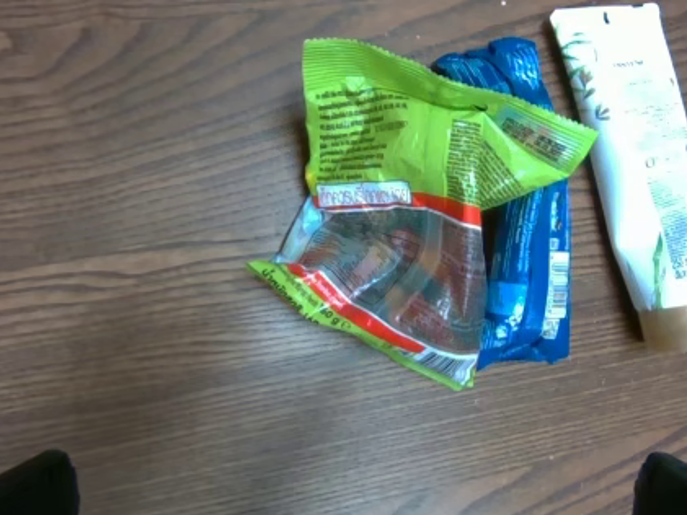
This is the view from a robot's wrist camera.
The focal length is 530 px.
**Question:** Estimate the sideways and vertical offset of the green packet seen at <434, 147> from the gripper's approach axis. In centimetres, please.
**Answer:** You'd move 4.1 cm right and 2.5 cm up.

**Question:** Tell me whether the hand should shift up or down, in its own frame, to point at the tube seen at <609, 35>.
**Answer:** For pointing at the tube seen at <609, 35>, the required vertical shift in gripper coordinates is up.

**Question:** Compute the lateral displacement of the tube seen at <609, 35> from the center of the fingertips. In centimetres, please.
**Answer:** Looks like 15.8 cm right.

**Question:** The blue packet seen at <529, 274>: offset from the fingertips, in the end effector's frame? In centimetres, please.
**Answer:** Go 9.6 cm right, 4.1 cm down and 18.6 cm forward.

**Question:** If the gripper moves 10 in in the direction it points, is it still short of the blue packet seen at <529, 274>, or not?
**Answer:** no

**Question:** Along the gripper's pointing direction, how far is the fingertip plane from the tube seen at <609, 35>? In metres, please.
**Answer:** Estimated 0.283 m.

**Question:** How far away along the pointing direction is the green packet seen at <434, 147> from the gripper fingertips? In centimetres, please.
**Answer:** Roughly 18.1 cm ahead of the tips.

